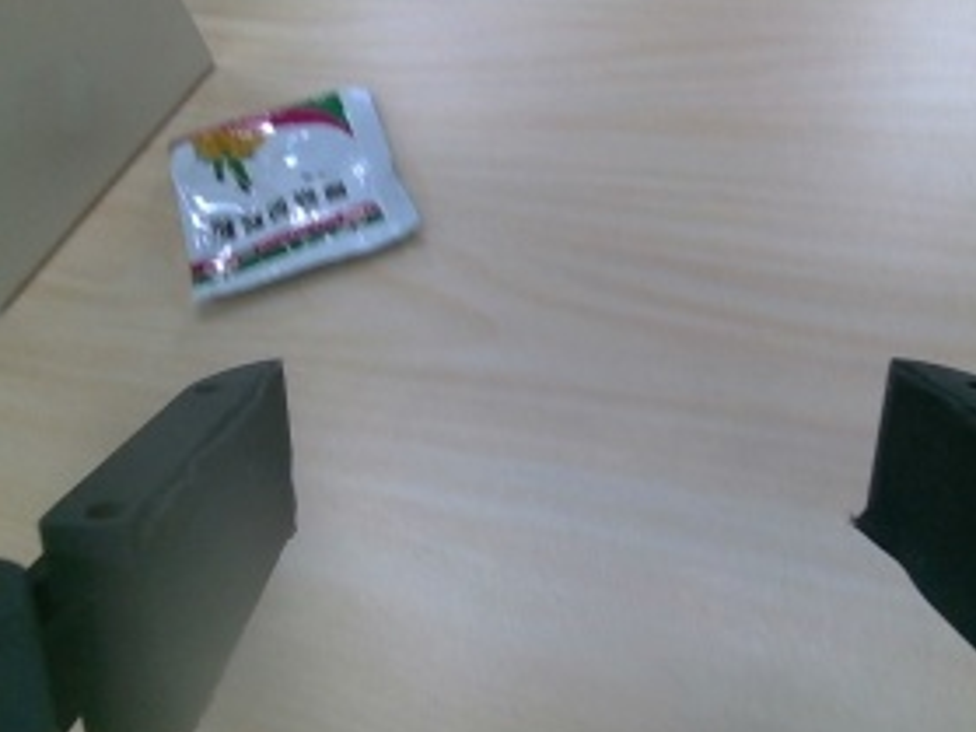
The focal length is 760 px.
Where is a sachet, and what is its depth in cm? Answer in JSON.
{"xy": [295, 190], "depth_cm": 23.3}
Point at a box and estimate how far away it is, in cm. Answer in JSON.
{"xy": [19, 92], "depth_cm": 22.6}
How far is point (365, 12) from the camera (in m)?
0.30
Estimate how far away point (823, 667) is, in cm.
15.0
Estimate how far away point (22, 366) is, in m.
0.22
